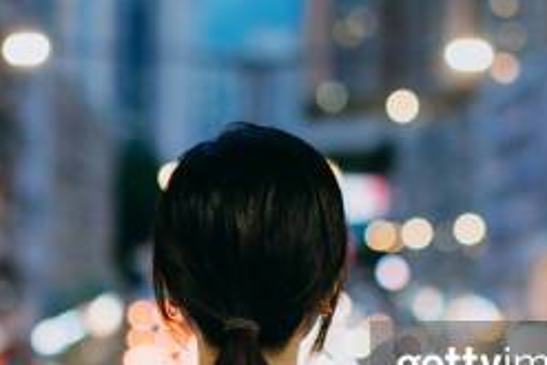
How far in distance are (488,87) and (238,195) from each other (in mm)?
65061

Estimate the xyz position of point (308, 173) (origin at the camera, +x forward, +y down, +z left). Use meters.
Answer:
(2.12, -0.01, -0.04)

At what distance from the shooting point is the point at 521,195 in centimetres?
5981

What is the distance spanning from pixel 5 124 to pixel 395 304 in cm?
1294

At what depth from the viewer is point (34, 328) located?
1961 inches

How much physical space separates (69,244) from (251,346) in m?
66.3

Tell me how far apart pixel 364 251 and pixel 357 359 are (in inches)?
1420

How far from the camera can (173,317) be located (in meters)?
2.18

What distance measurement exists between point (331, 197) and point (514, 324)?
88.1 inches

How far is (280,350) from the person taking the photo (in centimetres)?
214

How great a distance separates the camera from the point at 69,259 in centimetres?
6782

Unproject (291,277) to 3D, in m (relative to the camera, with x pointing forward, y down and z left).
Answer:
(2.11, 0.12, -0.02)

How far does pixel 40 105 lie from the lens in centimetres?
5810

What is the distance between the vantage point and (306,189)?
2.10 metres

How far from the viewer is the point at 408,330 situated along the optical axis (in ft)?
13.6

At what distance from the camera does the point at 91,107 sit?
7785 cm

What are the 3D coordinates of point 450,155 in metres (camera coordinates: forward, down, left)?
(73.39, -1.15, -7.69)

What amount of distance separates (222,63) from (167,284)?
82.7ft
